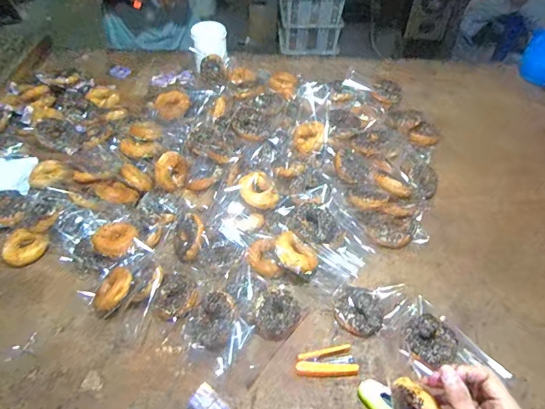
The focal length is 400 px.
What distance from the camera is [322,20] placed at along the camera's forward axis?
7.708ft

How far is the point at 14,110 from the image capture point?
1114mm

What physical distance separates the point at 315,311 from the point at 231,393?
204mm

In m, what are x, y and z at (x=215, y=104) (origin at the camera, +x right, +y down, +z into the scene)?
(-0.155, -0.272, 1.074)

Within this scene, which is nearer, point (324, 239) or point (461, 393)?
point (461, 393)

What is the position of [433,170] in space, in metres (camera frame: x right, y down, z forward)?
(0.379, -0.079, 0.956)

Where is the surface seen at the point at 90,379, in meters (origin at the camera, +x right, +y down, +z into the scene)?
(-0.308, 0.295, 0.658)

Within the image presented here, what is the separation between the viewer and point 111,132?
101.2cm

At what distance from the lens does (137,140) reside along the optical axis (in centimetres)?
95.8

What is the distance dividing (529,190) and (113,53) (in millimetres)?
1360

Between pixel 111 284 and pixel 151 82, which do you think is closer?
pixel 111 284

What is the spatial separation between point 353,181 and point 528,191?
0.42m

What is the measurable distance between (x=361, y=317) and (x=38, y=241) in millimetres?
680

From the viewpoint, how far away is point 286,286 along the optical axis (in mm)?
771

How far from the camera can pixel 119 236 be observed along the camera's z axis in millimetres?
785

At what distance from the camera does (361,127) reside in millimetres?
987

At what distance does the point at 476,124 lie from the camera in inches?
45.11

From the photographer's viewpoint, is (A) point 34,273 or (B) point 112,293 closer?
(B) point 112,293

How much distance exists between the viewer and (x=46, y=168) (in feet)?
3.19

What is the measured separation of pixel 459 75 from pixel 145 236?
1176mm

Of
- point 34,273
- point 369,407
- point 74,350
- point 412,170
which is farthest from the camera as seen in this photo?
point 412,170

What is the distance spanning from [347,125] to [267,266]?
42.1cm

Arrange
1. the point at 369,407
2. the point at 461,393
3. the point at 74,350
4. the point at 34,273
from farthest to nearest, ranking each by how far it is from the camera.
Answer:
1. the point at 34,273
2. the point at 74,350
3. the point at 369,407
4. the point at 461,393
